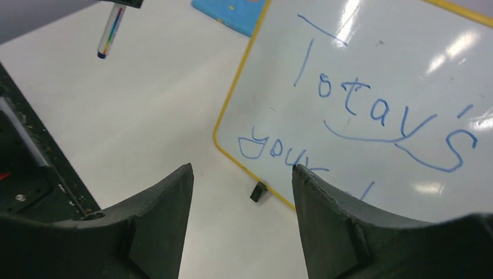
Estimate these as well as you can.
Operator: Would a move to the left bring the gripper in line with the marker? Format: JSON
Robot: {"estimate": true}
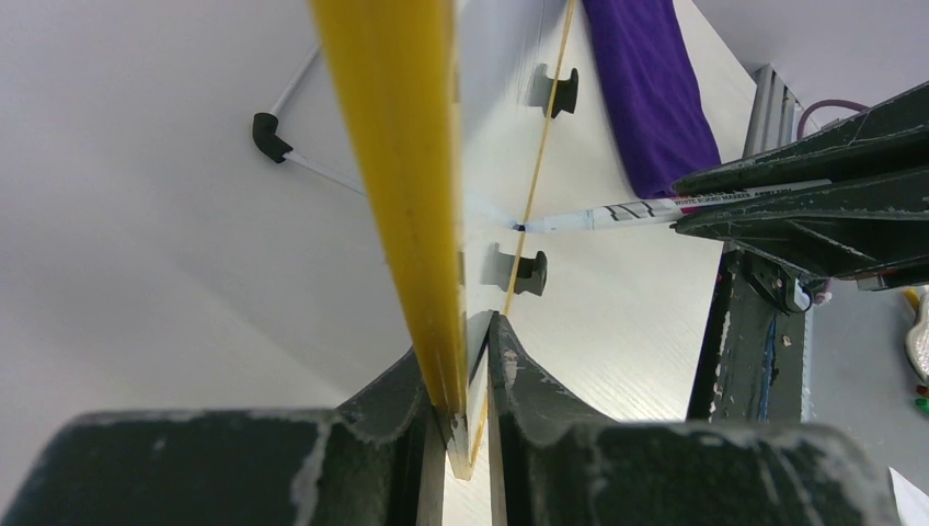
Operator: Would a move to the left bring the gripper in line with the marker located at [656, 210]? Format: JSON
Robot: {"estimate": false}
